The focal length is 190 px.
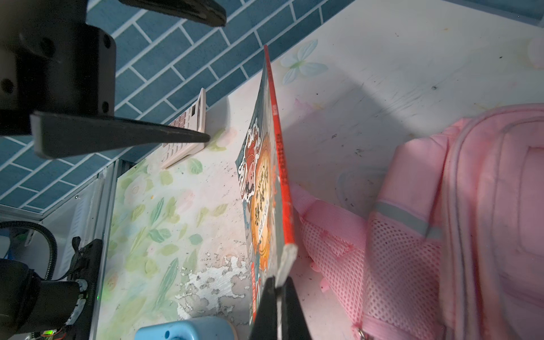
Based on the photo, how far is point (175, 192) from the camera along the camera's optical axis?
0.358 m

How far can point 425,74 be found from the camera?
0.262m

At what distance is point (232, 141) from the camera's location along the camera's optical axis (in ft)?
1.169

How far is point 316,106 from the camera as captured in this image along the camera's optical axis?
0.314 metres

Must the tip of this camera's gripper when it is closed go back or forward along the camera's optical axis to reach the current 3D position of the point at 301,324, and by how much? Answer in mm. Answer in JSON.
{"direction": "back", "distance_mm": 29}

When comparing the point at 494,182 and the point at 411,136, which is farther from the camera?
the point at 411,136

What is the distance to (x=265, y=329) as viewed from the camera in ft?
0.207

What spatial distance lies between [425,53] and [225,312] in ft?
1.396

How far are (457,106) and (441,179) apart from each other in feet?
0.388

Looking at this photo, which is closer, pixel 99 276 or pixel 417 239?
pixel 417 239

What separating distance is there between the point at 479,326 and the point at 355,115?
233 mm

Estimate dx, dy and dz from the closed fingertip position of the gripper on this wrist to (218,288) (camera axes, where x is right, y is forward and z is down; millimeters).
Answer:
(-75, 152, 83)

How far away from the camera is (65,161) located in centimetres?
46.2

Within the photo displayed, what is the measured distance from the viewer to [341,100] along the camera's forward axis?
298 mm

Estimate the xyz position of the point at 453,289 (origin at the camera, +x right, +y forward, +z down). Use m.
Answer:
(0.119, 0.128, 0.070)

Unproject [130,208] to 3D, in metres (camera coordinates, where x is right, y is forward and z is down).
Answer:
(-0.301, 0.393, 0.059)

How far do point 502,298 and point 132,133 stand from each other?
24.6cm

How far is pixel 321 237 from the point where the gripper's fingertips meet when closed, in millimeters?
115

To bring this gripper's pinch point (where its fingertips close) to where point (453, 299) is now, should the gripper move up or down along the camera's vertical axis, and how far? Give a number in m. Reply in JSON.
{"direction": "down", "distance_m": 0.024}

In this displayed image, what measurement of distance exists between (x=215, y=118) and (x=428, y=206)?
1.270 ft

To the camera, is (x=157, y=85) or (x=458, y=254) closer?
(x=458, y=254)

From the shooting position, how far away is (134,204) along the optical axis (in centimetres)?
39.5

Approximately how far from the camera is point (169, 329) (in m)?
0.178

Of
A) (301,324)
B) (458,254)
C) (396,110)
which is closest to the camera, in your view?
(301,324)

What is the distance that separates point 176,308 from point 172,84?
0.415 m

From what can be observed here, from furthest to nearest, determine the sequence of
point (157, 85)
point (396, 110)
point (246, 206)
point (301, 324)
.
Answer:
point (157, 85)
point (396, 110)
point (246, 206)
point (301, 324)

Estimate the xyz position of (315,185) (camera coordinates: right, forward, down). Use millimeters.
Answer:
(51, 255, 9)
